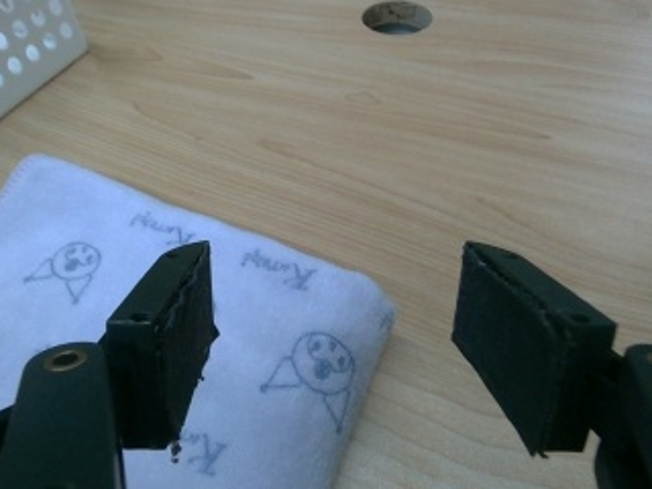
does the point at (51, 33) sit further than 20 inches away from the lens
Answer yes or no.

No.

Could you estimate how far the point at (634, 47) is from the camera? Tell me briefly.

The point at (634, 47) has a depth from the camera of 0.287 meters.

